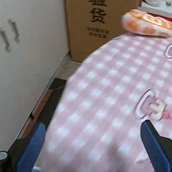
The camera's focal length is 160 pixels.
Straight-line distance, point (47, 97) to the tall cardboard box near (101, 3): 71.8 cm.
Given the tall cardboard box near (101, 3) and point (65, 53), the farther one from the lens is point (65, 53).
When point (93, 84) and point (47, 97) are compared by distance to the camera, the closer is point (93, 84).
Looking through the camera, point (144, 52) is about 27.8 cm away.
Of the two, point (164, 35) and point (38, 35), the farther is point (38, 35).
